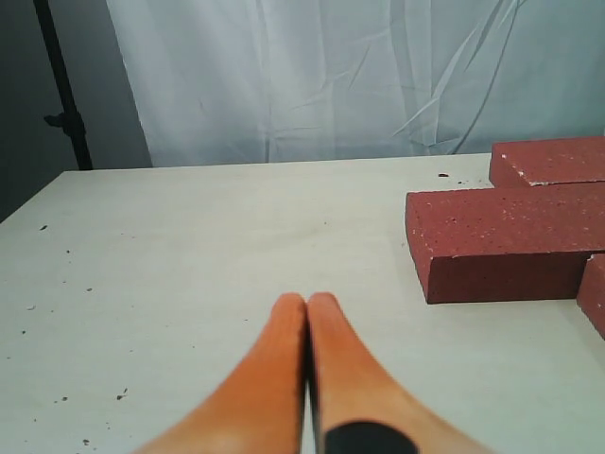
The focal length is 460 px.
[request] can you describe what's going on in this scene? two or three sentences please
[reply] a gripper is pointed at a pale, mostly empty table with some small dark specks on it. a few reddish rectangular blocks sit along one edge of the table. behind it there's a wrinkled pale sheet and a dark pole.
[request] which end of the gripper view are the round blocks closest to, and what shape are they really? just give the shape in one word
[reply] rectangular
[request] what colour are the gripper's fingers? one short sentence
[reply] the gripper's fingers are orange.
[request] Compute the depth difference, pixel (295, 173) minus pixel (55, 257). Tell me briefly.
[reply] Roughly 15.8 centimetres.
[request] Who's closer to the camera, the dark stand near (61, 85) or pixel (353, 375)? Answer in a sentence.
[reply] The closer one is pixel (353, 375).
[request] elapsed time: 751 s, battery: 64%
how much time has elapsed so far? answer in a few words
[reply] 751 seconds
